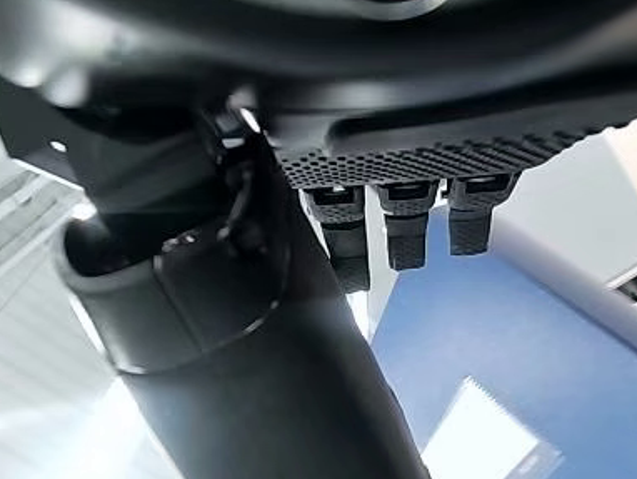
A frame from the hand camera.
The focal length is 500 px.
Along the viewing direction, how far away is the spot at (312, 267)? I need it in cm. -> 6.9 cm
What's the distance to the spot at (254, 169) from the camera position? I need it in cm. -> 6.3 cm
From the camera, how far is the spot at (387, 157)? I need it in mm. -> 83 mm
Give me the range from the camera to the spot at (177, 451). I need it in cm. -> 7.1 cm
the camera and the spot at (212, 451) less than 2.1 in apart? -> no
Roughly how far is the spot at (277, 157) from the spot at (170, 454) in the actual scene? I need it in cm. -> 4.7 cm
